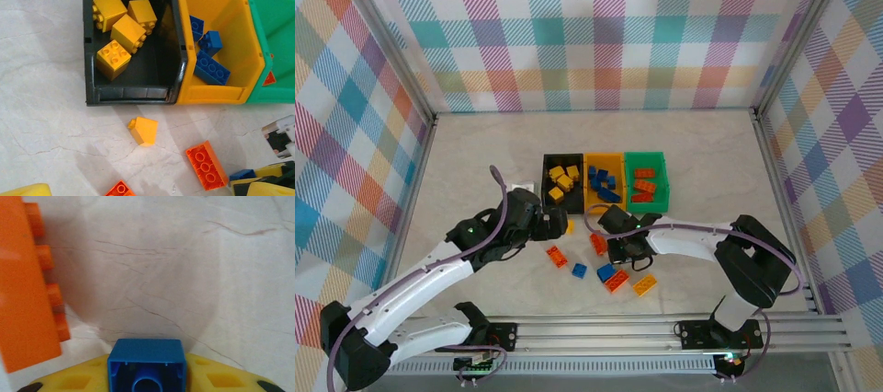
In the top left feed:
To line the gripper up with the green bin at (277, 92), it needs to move 212mm to the right.
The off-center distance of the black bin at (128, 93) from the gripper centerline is 25mm to the left.
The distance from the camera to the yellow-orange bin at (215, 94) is 284mm.
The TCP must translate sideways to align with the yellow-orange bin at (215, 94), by 98mm to the right.
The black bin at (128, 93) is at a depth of 247mm.
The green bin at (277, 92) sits 315mm from the camera.
